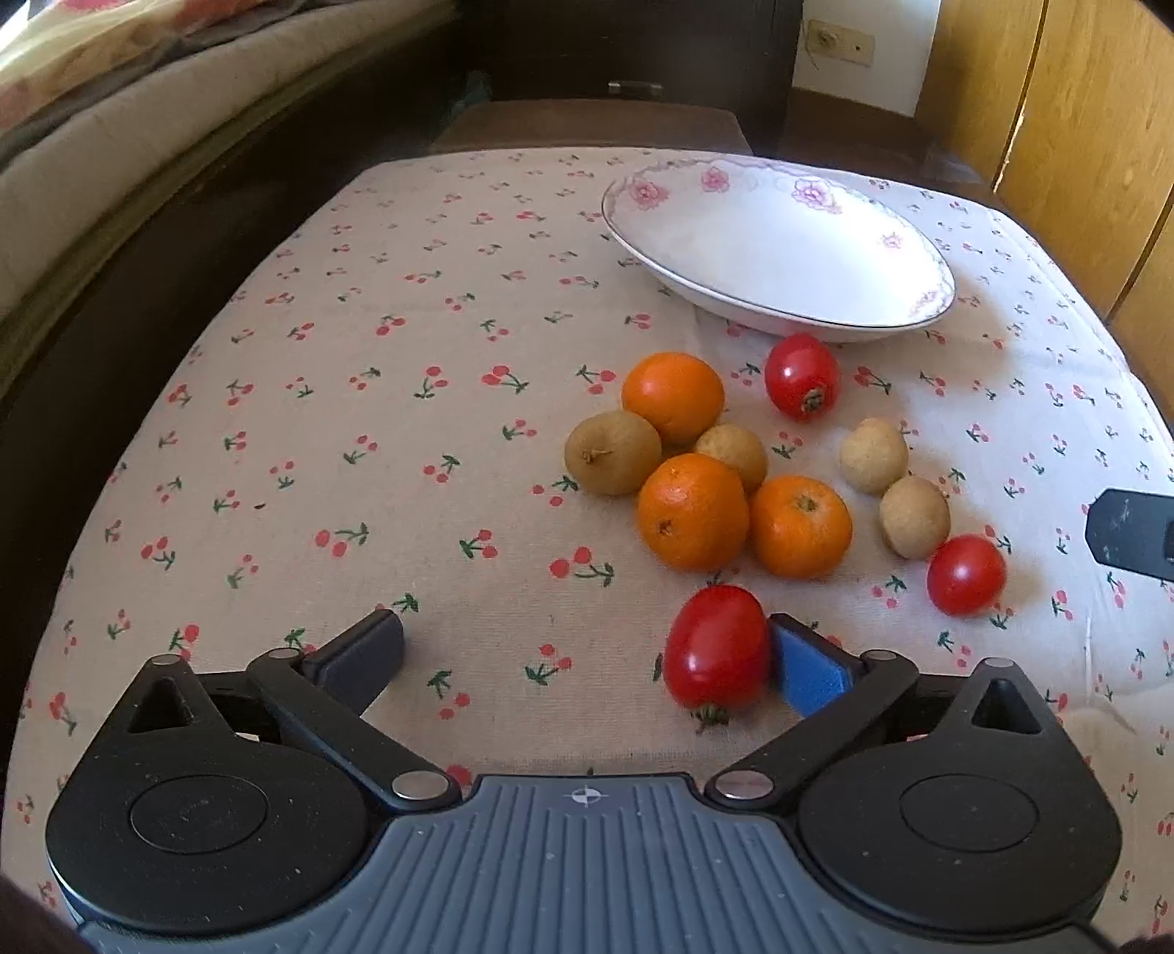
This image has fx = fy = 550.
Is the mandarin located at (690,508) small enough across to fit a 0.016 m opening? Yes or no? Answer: no
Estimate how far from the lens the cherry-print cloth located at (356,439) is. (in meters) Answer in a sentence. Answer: The cherry-print cloth located at (356,439) lies at roughly 0.198 m from the camera.
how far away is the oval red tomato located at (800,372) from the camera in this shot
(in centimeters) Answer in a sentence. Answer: The oval red tomato located at (800,372) sits 18.9 cm from the camera.
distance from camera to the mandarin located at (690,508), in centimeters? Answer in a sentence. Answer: The z-distance from the camera to the mandarin located at (690,508) is 15.0 cm.
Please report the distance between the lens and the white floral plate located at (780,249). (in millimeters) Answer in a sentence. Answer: Along the camera's viewing axis, the white floral plate located at (780,249) is 275 mm out.
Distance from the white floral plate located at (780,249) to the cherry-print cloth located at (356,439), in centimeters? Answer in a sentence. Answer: Between the cherry-print cloth located at (356,439) and the white floral plate located at (780,249), the distance is 24.3 cm.
